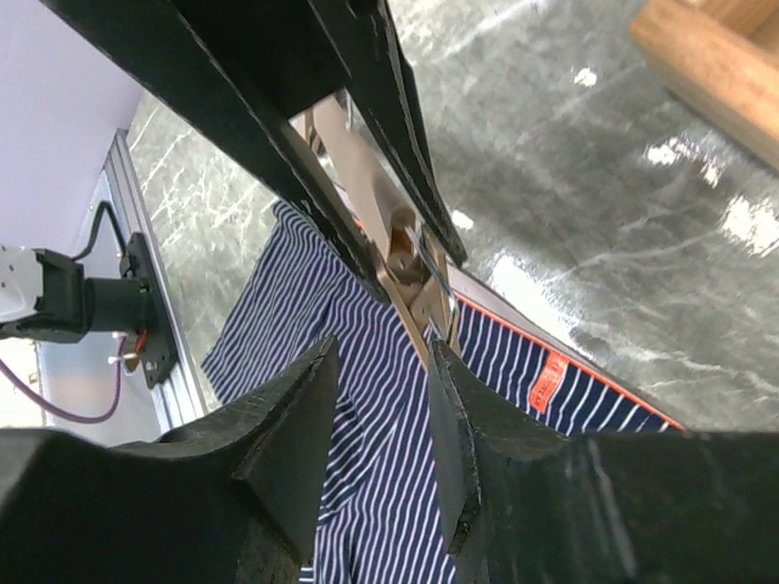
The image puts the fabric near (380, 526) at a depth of 300mm.
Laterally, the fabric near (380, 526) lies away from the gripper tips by 6mm left.
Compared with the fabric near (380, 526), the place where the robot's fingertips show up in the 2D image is higher.
